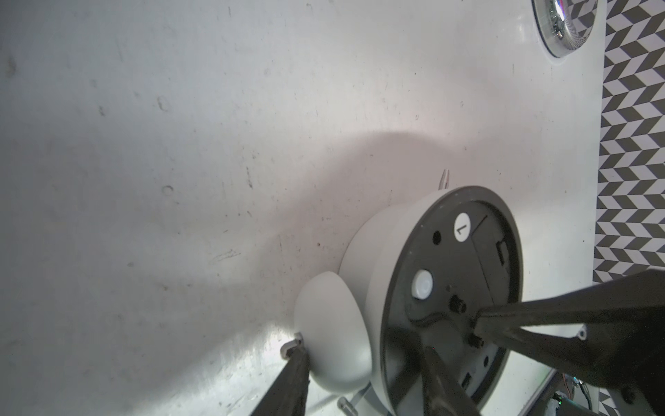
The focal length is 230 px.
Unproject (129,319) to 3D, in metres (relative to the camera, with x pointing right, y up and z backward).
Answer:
(-0.082, -0.037, -0.088)

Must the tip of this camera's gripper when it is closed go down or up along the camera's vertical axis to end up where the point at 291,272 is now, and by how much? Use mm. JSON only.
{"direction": "up", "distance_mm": 23}

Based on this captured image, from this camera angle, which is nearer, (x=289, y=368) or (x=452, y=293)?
(x=289, y=368)

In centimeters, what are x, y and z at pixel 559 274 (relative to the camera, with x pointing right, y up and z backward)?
(32.6, -8.2, -35.3)

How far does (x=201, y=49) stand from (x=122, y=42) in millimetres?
25

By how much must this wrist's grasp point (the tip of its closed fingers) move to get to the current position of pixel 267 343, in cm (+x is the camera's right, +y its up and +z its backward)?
(-3.8, -0.9, -2.1)

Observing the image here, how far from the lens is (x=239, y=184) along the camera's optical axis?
0.349ft

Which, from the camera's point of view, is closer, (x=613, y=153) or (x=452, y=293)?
(x=452, y=293)

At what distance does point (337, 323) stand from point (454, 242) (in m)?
0.066

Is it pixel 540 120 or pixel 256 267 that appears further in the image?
pixel 540 120

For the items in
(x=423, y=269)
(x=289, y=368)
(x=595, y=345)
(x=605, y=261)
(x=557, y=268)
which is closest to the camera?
(x=289, y=368)

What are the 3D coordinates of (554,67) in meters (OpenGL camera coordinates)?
(0.266, 0.177, -0.294)

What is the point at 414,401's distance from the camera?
0.332ft

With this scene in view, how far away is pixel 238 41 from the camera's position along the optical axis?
0.341 ft

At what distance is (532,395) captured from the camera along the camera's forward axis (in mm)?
328

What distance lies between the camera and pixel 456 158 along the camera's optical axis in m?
0.196

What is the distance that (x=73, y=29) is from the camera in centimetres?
7.8

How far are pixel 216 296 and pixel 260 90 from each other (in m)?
0.091

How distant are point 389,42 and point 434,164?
0.279 ft

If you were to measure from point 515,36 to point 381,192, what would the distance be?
0.233 metres

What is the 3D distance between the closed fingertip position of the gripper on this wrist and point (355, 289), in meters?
0.026

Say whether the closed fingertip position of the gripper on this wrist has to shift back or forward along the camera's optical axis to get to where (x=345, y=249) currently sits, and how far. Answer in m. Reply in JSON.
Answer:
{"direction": "forward", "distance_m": 0.044}

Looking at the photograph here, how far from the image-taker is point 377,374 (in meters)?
0.092

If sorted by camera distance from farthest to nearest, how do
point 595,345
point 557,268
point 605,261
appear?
point 605,261 → point 557,268 → point 595,345

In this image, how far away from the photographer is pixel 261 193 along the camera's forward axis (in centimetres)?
11.2

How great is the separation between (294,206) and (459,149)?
0.502 ft

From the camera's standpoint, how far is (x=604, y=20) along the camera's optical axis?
400 mm
